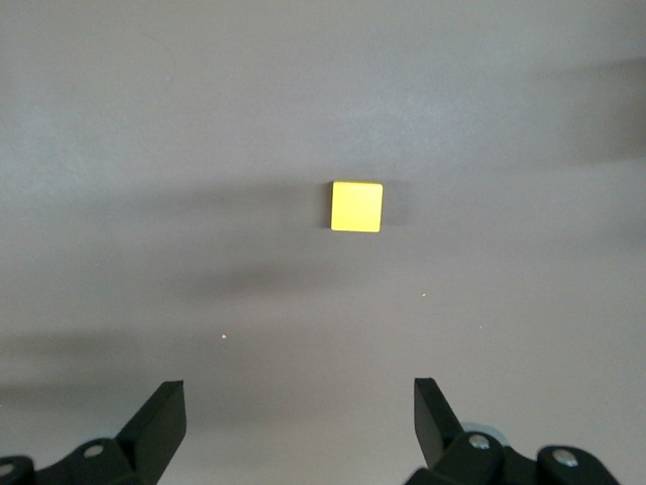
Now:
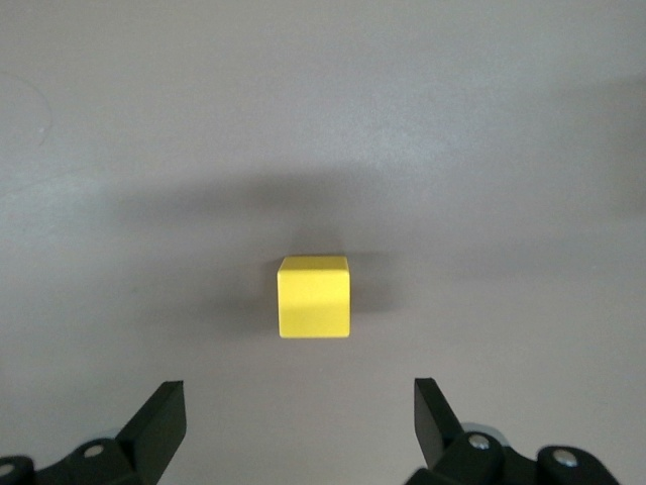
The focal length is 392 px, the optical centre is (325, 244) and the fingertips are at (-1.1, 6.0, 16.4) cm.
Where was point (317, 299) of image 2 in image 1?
[359, 203]
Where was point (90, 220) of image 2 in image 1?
[195, 144]
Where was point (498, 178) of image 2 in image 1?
[491, 132]
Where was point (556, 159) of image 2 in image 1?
[536, 120]
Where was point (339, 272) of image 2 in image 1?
[375, 186]
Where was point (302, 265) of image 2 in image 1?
[348, 182]
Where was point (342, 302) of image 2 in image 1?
[376, 208]
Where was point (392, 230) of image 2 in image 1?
[411, 165]
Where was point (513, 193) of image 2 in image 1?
[502, 144]
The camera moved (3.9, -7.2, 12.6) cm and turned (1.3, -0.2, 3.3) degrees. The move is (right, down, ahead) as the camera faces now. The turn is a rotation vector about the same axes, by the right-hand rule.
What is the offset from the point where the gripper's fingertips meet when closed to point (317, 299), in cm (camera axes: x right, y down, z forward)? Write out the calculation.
In image 1: (359, 203)
Lens distortion: small
Corrected for the turn = (359, 203) rotated by (-1.3, 0.2, -3.3) degrees = (358, 210)
Parallax in y = 210 - 299 = -89 px
Pixels from centre = 210 - 244 = -34 px
Depth = (focal length * move down - pixels from centre * move ahead) / parallax = (392 * (-7.2) - (-34) * 12.6) / (-89) = (-2822.4 - (-428.4)) / (-89) = -2394 / (-89) = 26.9 cm
Right of the camera = (x - centre x) * depth / focal length = (317 - 325) * 26.9 / 392 = -0.5 cm
Down from the camera = (y - centre y) * depth / focal length = (299 - 244) * 26.9 / 392 = 3.8 cm
Offset = (right, down, depth) - fingertips = (-0.5, 3.8, 26.9) - (-1.1, 6.0, 16.4) = (0.6, -2.2, 10.5) cm
Between the fingers? no
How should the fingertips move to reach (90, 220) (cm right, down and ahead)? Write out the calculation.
In image 1: (195, 144)
Lens distortion: small
Corrected for the turn = (195, 144) rotated by (-1.3, 0.2, -3.3) degrees = (192, 161)
Parallax in x = 192 - 90 = 102 px
Pixels from centre = 192 - 325 = -133 px
Depth = (focal length * move right - pixels from centre * move ahead) / parallax = (392 * 3.9 - (-133) * 12.6) / 102 = (1528.8 - (-1675.8)) / 102 = 3204.6 / 102 = 31.4 cm
Right of the camera: about -19.0 cm
Down from the camera: about -1.9 cm
Offset = (right, down, depth) - fingertips = (-19.0, -1.9, 31.4) - (-1.1, 6.0, 16.4) = (-17.9, -7.9, 15.0) cm
Between the fingers? no
